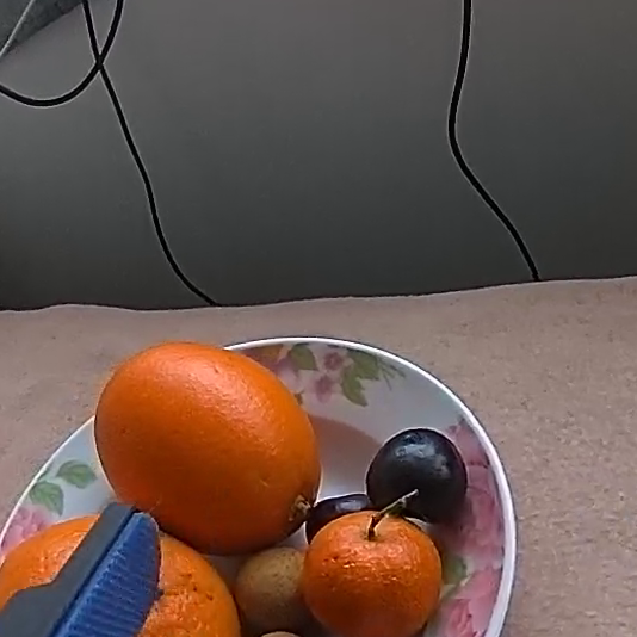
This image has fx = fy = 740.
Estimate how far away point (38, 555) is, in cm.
17.1
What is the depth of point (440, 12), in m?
0.36
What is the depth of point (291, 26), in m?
0.38
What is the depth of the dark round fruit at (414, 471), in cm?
21.1
